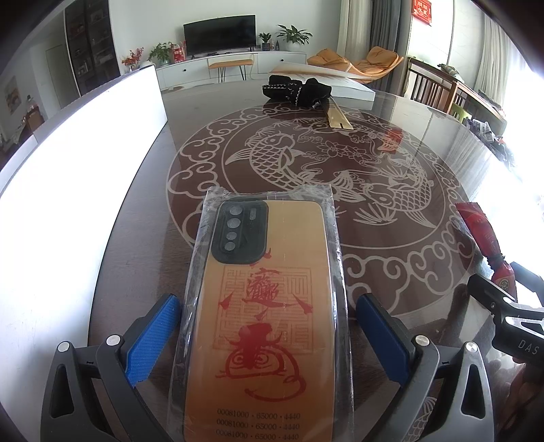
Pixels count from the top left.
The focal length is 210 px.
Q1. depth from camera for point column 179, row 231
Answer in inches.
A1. roughly 5.7 inches

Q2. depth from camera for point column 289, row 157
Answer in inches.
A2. roughly 7.7 inches

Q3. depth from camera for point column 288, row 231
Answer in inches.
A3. roughly 4.5 inches

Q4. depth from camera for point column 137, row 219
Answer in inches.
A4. roughly 6.0 inches

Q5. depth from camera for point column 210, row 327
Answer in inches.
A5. roughly 3.3 inches

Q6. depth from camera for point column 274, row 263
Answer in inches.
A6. roughly 4.1 inches

